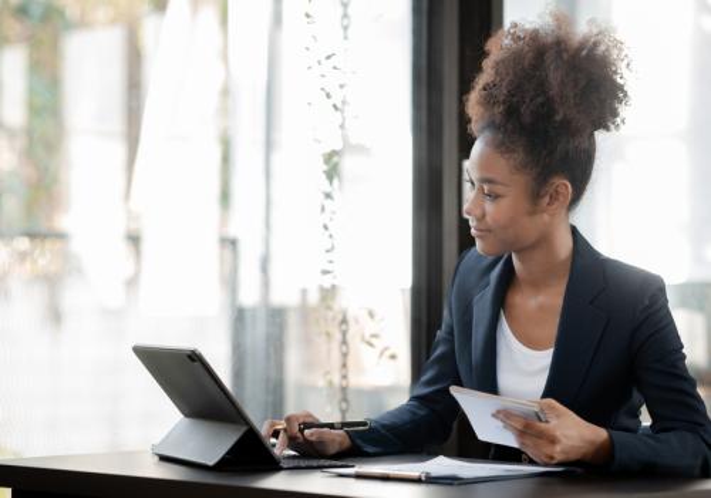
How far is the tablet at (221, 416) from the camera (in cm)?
221.1
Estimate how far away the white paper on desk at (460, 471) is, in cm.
206.6
